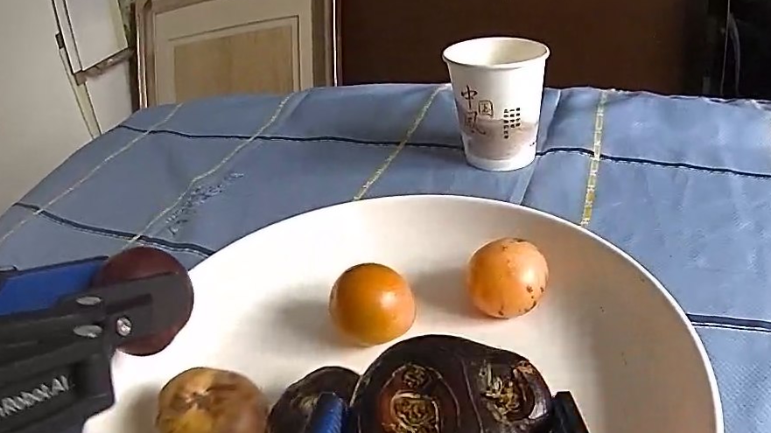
Operator: Which of the two, the paper cup or the tan round fruit at <505, 279>, is wider in reality?
Robot: paper cup
Operator: To get to the tan round fruit at <505, 279>, does the paper cup need to travel up or down in the frame?
Robot: down
Operator: quick one: in the image, would the paper cup go down or up to get to the white plate at <607, 335>?
Robot: down
Operator: Which side of the image should the tan round fruit at <505, 279> move toward to become horizontally centred?
Robot: left
